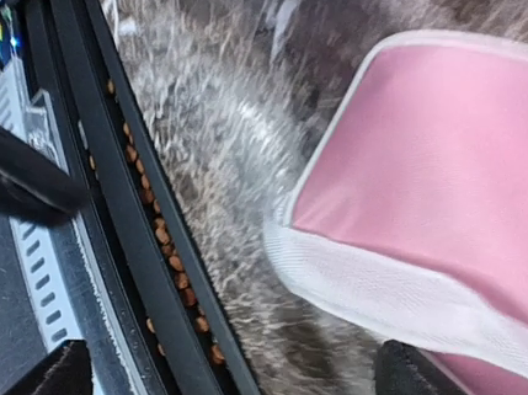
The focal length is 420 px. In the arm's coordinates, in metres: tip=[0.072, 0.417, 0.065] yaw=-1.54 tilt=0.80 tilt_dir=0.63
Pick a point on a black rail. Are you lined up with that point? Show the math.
Black rail: at (115, 212)
Where the gripper would land if lowered vertically: (314, 321)
Offset right in the picture ≈ -0.101 m
Offset up in the picture ≈ 0.042 m
Picture right, in the arm's axes = (cos(yaw), sin(yaw)) = (cos(-1.54), sin(-1.54)) = (0.031, -1.000)
Picture up, in the arm's axes = (-sin(yaw), cos(yaw)) = (1.000, 0.031)
Move = offset right * picture right + offset up * picture up = -0.101 * (0.031, -1.000) + 0.042 * (1.000, 0.031) = (0.039, 0.102) m
Goal = tip + move = (0.072, 0.417) + (0.039, 0.102) = (0.111, 0.519) m
Length of the move = sqrt(0.039^2 + 0.102^2) = 0.109 m
Lined up (within 0.02 m)? 0.109 >= 0.02, so no
